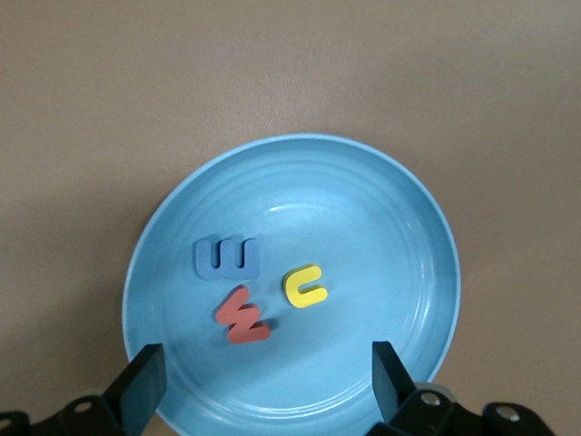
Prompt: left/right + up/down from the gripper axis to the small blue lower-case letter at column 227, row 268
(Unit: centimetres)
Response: left by 2.6, up by 2.7

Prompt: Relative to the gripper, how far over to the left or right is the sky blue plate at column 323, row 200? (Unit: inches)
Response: right by 1.2

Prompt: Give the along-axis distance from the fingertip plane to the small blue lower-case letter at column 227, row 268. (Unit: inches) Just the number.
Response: 1.6

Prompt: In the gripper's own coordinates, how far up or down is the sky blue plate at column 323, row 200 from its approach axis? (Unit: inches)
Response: up by 2.6

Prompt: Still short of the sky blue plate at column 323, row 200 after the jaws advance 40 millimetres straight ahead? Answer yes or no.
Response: yes

